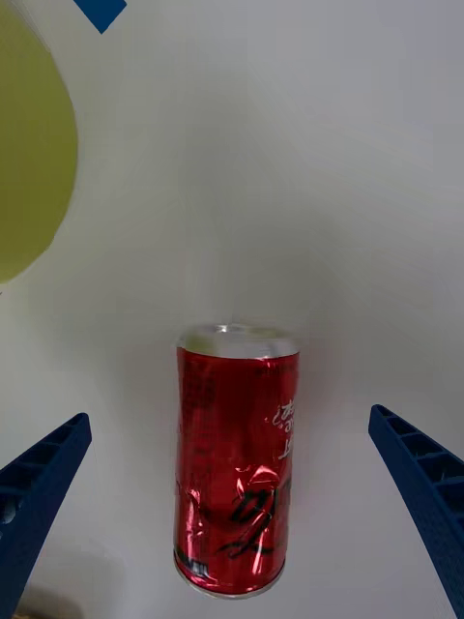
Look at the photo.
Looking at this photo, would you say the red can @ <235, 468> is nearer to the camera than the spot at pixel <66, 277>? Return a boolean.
true
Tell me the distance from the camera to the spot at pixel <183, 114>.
18.6 centimetres
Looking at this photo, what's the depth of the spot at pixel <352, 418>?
18.5 centimetres
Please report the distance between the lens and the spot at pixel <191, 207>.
19.0 centimetres
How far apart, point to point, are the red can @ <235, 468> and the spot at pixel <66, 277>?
13.6 centimetres
